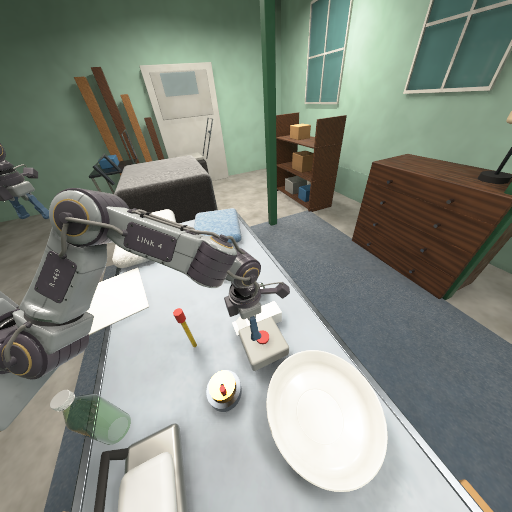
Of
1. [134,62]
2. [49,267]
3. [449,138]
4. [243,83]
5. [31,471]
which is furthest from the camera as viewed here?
[243,83]

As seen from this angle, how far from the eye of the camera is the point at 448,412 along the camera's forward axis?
1185mm

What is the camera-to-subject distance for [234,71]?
13.103ft

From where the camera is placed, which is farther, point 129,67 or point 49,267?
point 129,67

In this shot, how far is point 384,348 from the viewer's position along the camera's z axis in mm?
1496

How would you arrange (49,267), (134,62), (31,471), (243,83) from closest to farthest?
1. (49,267)
2. (31,471)
3. (134,62)
4. (243,83)

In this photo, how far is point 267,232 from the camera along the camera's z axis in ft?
9.349

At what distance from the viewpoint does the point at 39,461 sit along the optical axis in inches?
45.93

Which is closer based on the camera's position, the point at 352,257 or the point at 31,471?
the point at 31,471

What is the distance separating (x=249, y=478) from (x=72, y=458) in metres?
1.374

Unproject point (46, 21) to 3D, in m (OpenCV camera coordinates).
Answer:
(-2.958, -3.311, 2.876)

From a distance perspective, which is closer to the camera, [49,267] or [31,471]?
[49,267]

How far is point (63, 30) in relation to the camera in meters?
2.972

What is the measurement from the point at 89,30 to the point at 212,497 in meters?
5.291

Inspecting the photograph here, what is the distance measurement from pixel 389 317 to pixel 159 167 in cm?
259.7

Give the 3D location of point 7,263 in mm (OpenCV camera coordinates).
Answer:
(-3371, 102, 2763)

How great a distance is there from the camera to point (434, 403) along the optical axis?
4.012 ft

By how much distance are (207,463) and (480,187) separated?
207.5 centimetres

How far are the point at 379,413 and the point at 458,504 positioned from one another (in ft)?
0.643

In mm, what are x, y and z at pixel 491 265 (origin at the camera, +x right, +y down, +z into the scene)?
(2411, 97, 2086)

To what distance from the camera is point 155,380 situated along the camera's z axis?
2.152 feet

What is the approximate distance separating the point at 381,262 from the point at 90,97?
495.3 cm

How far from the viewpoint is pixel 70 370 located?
1562 millimetres
